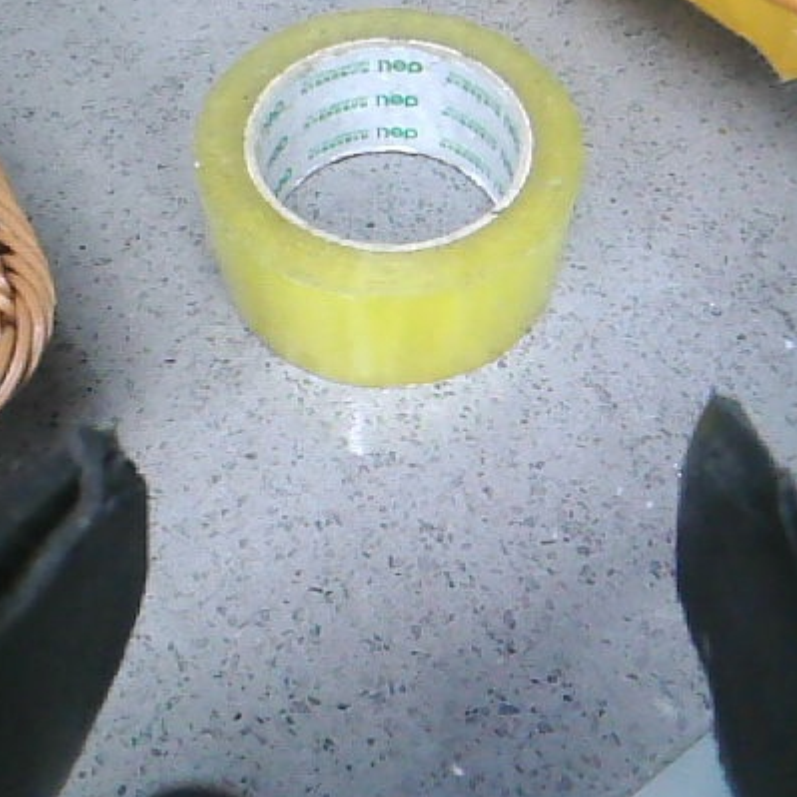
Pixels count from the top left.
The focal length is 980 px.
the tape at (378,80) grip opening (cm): 10.1
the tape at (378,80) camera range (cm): 31.4
